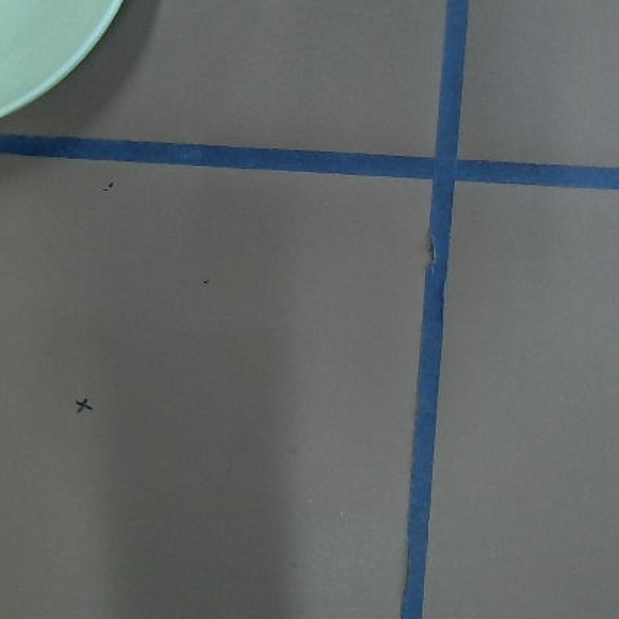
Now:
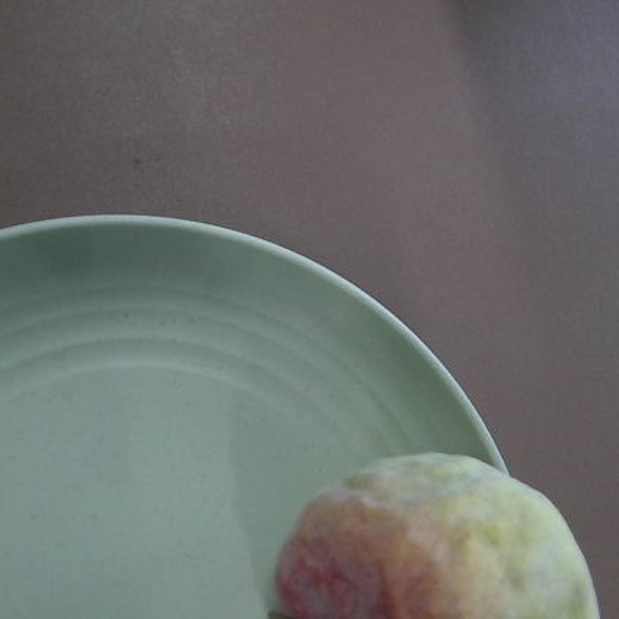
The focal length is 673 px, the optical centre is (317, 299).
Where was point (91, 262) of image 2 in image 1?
out of view
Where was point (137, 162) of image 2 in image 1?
out of view
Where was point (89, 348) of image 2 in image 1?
out of view
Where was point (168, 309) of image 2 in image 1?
out of view
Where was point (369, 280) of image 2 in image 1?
out of view
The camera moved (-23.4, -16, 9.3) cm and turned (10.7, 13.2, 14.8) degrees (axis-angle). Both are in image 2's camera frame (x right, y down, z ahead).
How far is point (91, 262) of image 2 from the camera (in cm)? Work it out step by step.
Match in image 1: out of view, so can't triangulate
Estimated depth ≈ 19.4 cm
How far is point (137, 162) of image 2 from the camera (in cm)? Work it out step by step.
Match in image 1: out of view, so can't triangulate
Estimated depth ≈ 22.1 cm
